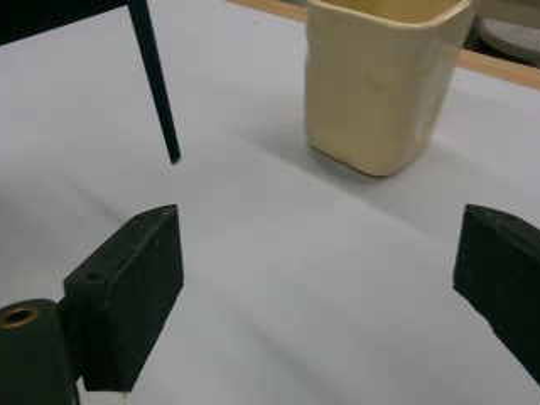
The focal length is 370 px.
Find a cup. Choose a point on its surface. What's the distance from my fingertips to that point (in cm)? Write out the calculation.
Where the fingertips would meet: at (315, 223), depth ≈ 11.2 cm
Cup: at (382, 80), depth ≈ 20.5 cm
Forward = object depth - fingertip depth = 20.5 - 11.2 = 9.3 cm
Right of the fingertips ≈ 4.5 cm
Down from the fingertips ≈ -7.5 cm
Straight-line distance = sqrt(forward^2 + right^2 + down^2) = sqrt(9.3^2 + 4.5^2 + (-7.5)^2) = 12.8 cm
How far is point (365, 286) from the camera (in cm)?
20.4
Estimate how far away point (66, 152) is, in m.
0.294
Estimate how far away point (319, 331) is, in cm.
18.6
